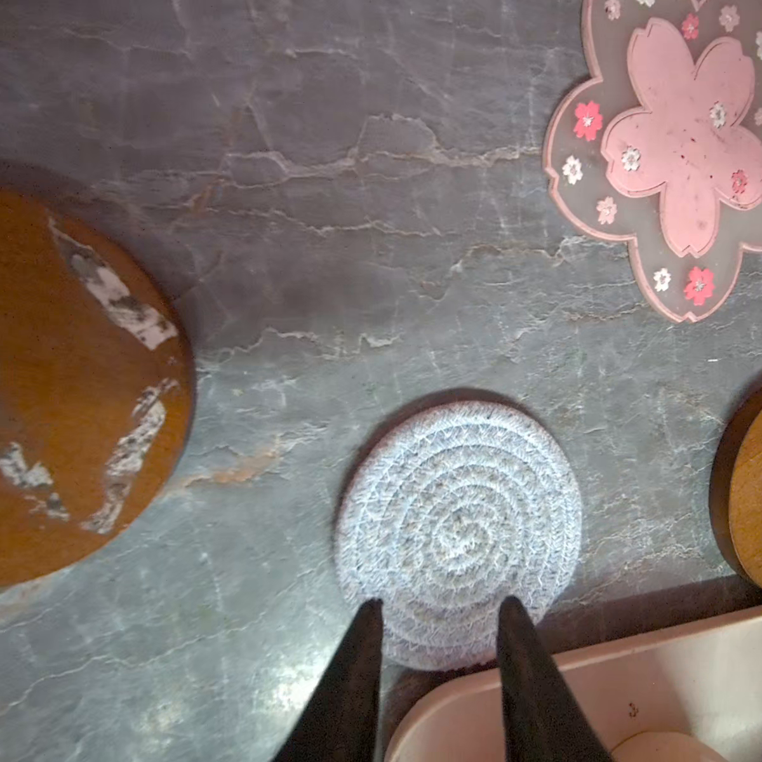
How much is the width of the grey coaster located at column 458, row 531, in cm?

11 cm

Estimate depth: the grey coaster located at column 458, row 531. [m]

0.18 m

